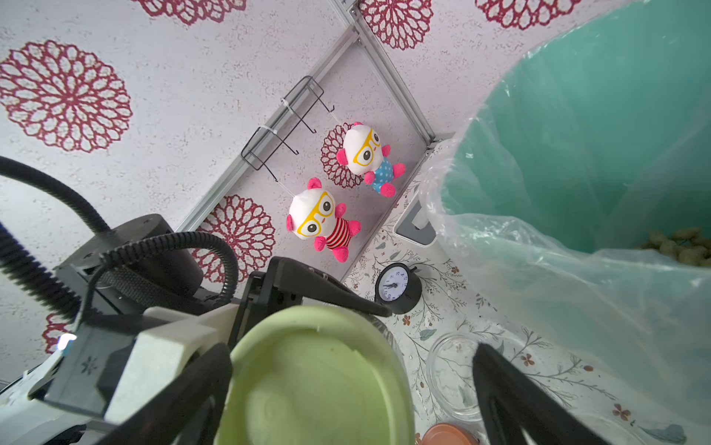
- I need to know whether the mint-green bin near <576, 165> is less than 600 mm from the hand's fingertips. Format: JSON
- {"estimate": true}
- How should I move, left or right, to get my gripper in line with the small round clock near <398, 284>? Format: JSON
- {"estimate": "right"}
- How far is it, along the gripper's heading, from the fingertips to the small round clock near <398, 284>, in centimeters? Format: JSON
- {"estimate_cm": 32.0}
